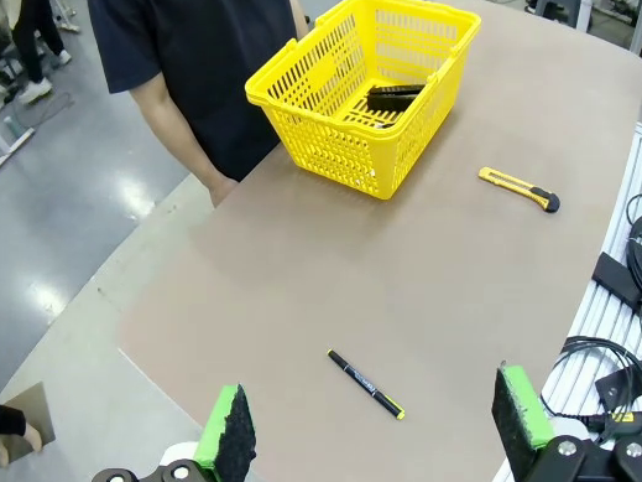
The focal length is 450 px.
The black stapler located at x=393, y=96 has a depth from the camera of 81.2 cm.
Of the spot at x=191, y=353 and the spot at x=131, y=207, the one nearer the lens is the spot at x=191, y=353.
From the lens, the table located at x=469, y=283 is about 61.9 cm away.
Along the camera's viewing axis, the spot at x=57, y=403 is 154.2 cm out.
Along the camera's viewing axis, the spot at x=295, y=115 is 61.5 cm out.
